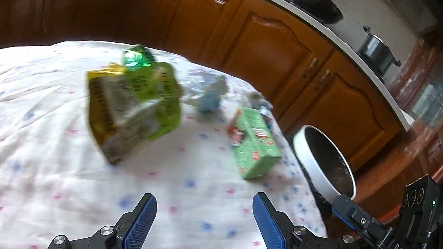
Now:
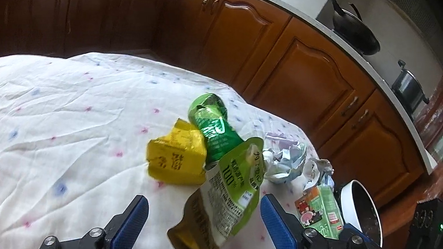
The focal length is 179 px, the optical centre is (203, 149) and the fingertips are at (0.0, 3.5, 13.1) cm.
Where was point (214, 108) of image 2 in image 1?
[138, 52]
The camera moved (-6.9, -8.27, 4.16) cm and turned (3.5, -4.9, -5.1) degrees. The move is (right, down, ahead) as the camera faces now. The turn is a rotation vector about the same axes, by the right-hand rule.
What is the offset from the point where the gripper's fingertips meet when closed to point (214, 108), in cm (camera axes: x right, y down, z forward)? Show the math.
Match in image 1: (138, 52)
Lens distortion: too large to triangulate
Depth ~ 17.4 cm
Right of the camera ~ 1.2 cm
Down from the camera ~ -4.1 cm
Offset = (right, down, depth) - fingertips = (1.2, -4.1, 17.4) - (0.0, 3.5, 13.1) = (1.2, -7.6, 4.3) cm
Between the fingers? no
